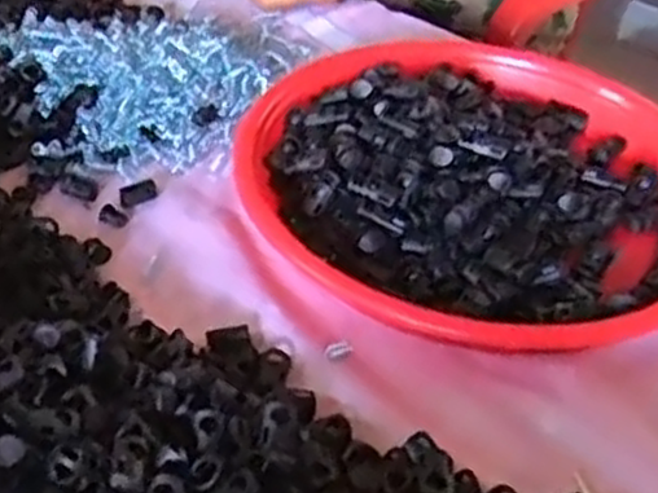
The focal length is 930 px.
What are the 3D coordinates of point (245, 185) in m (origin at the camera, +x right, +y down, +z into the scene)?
(-0.043, -0.031, 0.474)

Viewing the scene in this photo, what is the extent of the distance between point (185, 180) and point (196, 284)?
0.082m

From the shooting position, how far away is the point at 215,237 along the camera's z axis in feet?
1.550

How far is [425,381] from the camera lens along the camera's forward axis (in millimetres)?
416

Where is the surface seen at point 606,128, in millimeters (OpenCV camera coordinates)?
(168, -72, 583)

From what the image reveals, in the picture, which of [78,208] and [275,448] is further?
[78,208]

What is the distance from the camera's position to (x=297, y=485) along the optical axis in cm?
35.2

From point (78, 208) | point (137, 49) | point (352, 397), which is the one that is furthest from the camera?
point (137, 49)

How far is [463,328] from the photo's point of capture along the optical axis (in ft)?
1.360

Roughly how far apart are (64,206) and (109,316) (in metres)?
0.091

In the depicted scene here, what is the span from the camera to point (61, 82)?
52.8cm

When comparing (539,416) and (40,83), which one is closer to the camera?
(539,416)

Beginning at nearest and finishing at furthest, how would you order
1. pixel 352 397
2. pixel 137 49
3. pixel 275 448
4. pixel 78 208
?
pixel 275 448 → pixel 352 397 → pixel 78 208 → pixel 137 49

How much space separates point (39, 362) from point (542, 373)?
0.214m

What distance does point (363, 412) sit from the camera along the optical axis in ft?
1.315

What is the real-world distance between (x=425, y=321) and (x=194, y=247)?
125mm

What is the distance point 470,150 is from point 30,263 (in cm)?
23.4

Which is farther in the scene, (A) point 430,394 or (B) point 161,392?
(A) point 430,394

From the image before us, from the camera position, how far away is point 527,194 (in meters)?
0.499

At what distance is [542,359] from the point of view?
421 millimetres

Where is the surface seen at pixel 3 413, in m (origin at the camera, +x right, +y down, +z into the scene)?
(-0.120, 0.062, 0.337)

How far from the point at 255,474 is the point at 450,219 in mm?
184

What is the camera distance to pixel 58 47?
1.790 feet
